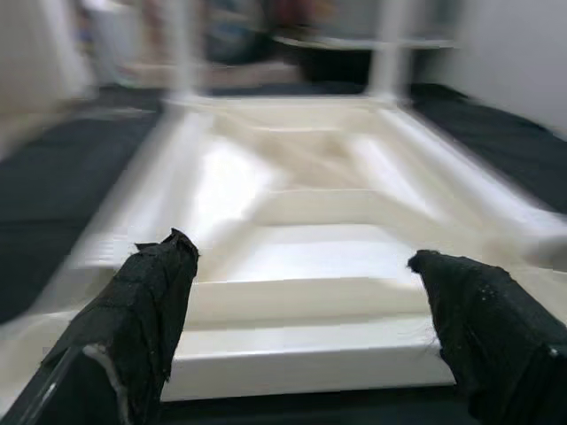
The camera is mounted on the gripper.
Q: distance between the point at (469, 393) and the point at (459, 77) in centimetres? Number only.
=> 91.8
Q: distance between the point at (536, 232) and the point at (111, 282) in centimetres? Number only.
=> 29.5
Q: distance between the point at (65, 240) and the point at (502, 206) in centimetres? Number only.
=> 40.2
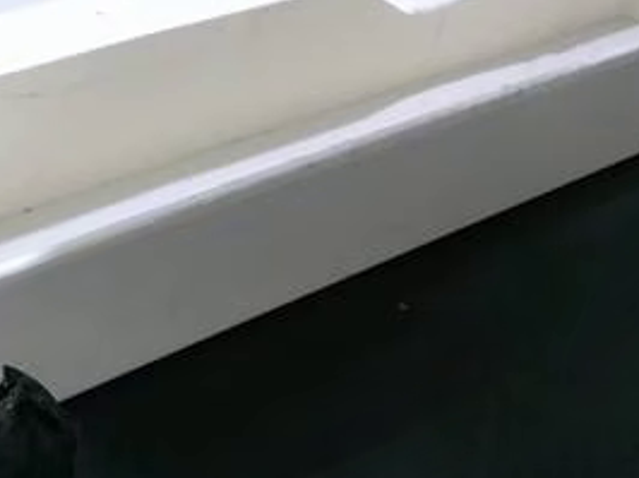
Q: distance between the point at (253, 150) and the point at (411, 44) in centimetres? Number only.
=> 4.8
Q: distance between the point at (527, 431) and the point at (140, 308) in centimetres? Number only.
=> 7.3
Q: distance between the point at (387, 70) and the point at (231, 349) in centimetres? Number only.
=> 8.6
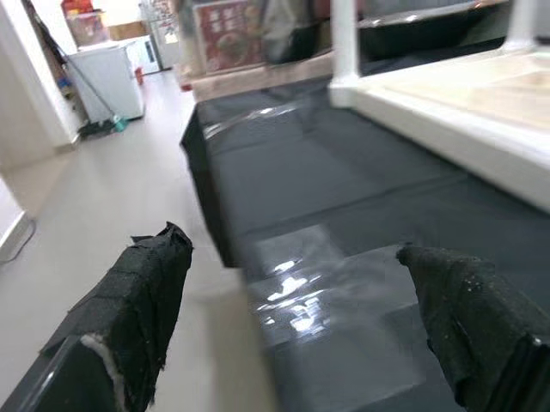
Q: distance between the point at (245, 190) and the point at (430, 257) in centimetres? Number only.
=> 29.9
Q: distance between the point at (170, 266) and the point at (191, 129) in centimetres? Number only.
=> 76.7
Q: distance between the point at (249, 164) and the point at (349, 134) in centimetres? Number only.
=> 14.5
